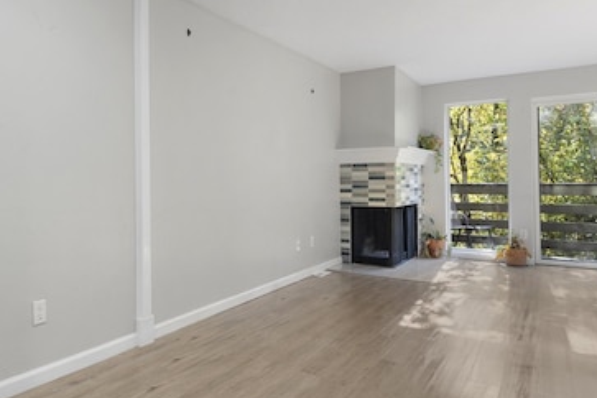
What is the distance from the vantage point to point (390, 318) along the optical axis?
3.72 m

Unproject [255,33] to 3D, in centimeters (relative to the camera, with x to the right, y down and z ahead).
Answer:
(-41, -152, 421)

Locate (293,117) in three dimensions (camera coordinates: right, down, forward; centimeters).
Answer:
(-8, -86, 488)

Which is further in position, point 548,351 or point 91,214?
point 548,351

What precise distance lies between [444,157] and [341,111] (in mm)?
1694

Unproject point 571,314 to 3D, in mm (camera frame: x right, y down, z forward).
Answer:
(2084, 903, 4034)

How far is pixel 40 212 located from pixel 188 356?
123cm

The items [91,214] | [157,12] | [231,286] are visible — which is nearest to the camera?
[91,214]

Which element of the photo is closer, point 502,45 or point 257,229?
point 257,229

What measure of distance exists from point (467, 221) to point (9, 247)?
5912 millimetres

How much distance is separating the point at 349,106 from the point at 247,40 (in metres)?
2.16

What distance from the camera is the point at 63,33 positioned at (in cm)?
235

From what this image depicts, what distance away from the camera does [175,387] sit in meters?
2.35

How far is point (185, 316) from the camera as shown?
3.30 m

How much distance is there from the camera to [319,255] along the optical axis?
17.8 ft

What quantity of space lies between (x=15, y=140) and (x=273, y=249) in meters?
2.77

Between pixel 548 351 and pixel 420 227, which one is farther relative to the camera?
pixel 420 227

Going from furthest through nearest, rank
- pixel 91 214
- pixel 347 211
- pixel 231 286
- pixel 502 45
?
pixel 347 211
pixel 502 45
pixel 231 286
pixel 91 214

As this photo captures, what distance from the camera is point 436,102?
6.74 m

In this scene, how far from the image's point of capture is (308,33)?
435 cm

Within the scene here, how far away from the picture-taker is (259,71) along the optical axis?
4263 mm

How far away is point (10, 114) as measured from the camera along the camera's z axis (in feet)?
6.88

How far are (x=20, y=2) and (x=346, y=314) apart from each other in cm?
307
